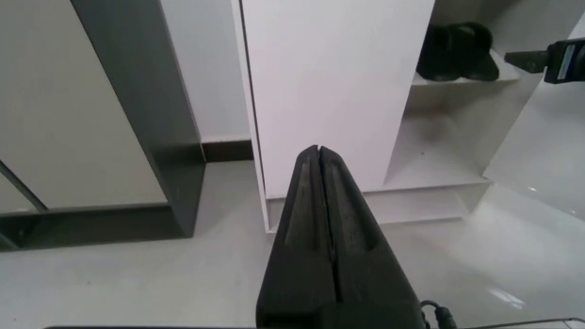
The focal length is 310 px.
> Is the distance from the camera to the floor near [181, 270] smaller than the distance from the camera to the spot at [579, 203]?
Nope.
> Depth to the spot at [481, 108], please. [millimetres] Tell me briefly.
In this image, the depth of the spot at [481, 108] is roughly 602 mm.
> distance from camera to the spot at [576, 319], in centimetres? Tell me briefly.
The spot at [576, 319] lies at roughly 52.8 cm from the camera.
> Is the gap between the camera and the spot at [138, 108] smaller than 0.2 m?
Nope.
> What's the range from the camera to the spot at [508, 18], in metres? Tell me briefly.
The range from the camera to the spot at [508, 18] is 0.533 m.
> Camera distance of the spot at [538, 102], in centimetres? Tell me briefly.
Along the camera's viewing axis, the spot at [538, 102] is 47.2 cm out.
